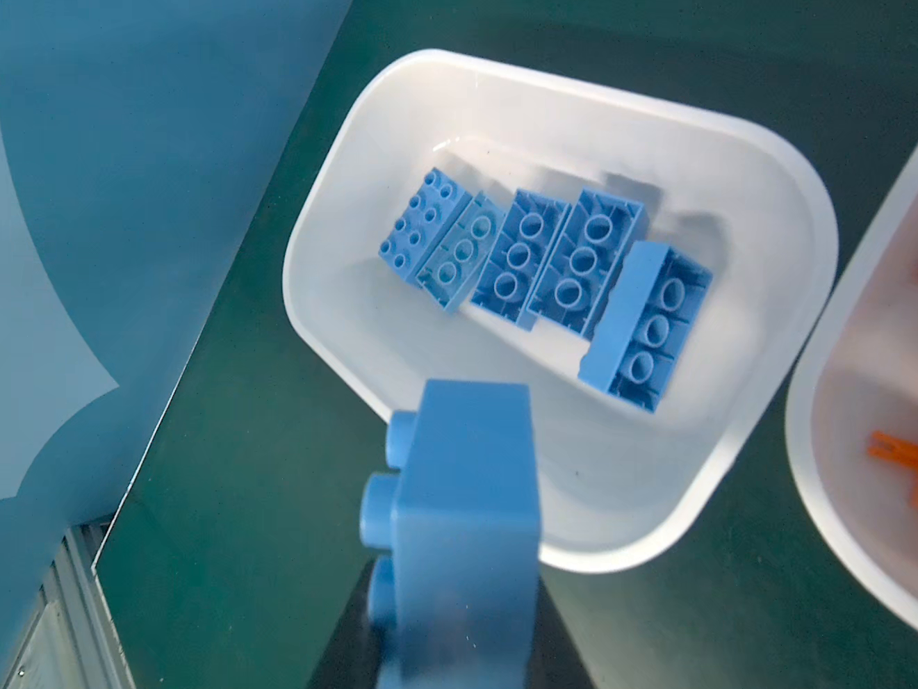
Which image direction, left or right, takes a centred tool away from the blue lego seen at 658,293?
Left
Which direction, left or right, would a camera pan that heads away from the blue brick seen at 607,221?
Left
